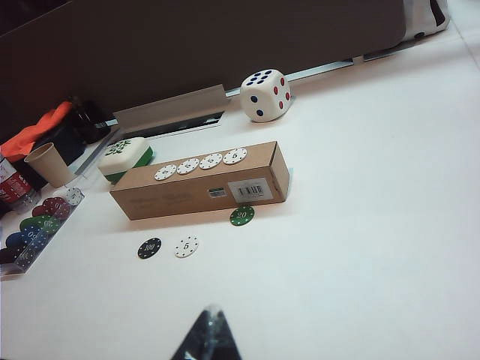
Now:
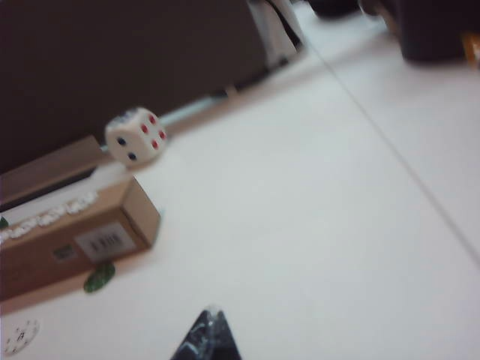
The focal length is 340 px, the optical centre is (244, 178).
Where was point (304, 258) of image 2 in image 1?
[424, 244]
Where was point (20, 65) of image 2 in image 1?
[173, 13]
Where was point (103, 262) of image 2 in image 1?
[245, 204]
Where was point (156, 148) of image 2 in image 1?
[281, 108]
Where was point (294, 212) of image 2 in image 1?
[418, 202]
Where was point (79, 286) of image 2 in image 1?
[227, 219]
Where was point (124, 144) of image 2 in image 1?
[255, 102]
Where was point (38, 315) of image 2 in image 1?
[195, 233]
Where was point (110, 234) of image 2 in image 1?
[256, 186]
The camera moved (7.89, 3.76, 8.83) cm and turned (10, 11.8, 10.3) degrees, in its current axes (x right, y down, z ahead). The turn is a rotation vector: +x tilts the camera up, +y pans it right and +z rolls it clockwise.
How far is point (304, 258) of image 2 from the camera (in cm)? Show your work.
Match in image 1: (424, 244)
Lens distortion: small
Without the rotation = (424, 244) rotated by (-10, -11.8, -10.3) degrees = (361, 273)
Parallax in x = 361 − 304 = 57 px
Pixels from centre = 361 − 244 = 117 px
Depth = (focal length × move right − pixels from centre × move ahead) / parallax = (340 × 7.89 − 117 × 8.83) / 57 = (2682.6 − 1033.11) / 57 = 1649.49 / 57 = 28.9 cm
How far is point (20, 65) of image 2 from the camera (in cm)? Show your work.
Match in image 1: (173, 13)
Lens distortion: small
Without the rotation = (173, 13) rotated by (-10, -11.8, -10.3) degrees = (79, 93)
Parallax in x = 79 − 20 = 59 px
Pixels from centre = 79 − 244 = -165 px
Depth = (focal length × move right − pixels from centre × move ahead) / parallax = (340 × 7.89 − (-165) × 8.83) / 59 = (2682.6 − (-1456.95)) / 59 = 4139.55 / 59 = 70.2 cm
